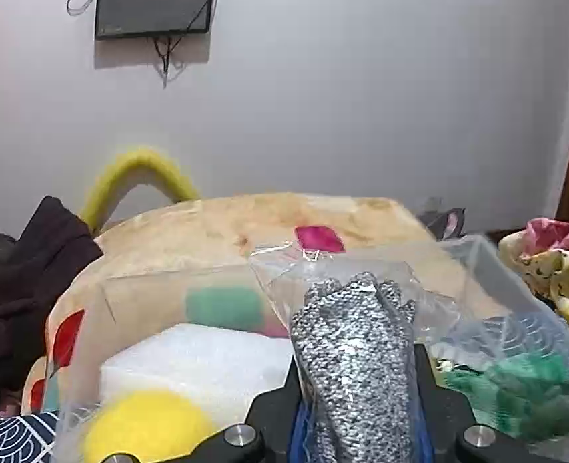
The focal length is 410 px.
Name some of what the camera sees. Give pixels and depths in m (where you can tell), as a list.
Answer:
- white foam block [202, 364]
- yellow soft ball [141, 423]: 0.109 m
- floral cloth [568, 271]
- clear plastic bin [485, 267]
- green sponge [224, 305]: 0.240 m

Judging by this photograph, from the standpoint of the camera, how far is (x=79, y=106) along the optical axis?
1.254 metres

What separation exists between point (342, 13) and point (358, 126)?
1.472ft

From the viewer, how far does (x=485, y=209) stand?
1.887 metres

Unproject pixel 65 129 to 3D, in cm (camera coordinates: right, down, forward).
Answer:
(-78.4, -35.9, 127.0)

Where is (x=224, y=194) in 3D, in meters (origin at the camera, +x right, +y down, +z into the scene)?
(-0.228, -0.138, 1.532)

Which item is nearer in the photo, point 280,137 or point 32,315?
point 32,315

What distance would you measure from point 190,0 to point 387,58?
0.767 meters

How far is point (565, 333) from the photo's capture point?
0.555 ft

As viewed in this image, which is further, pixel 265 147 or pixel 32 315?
pixel 265 147

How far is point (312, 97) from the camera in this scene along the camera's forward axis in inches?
57.28

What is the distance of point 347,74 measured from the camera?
1.446 metres

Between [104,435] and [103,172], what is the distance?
56.33 inches

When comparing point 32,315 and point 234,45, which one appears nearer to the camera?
point 32,315

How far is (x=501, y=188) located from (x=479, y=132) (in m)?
0.361

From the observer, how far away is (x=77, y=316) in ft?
1.672

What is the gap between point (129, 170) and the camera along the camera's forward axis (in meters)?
1.389

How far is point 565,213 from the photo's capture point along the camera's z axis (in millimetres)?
1846
